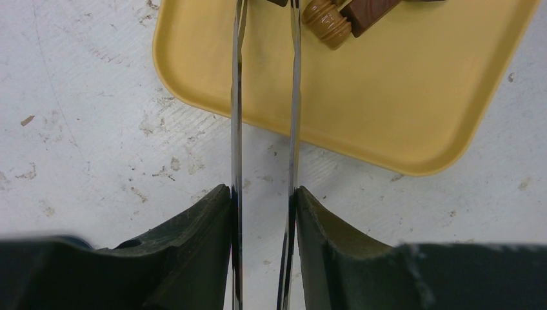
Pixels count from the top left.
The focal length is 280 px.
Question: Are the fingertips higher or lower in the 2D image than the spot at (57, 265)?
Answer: higher

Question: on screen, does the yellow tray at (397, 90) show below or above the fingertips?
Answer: above

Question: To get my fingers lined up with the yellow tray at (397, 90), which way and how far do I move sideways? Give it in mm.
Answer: right 91 mm

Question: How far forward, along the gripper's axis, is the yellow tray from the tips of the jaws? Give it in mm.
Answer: about 78 mm

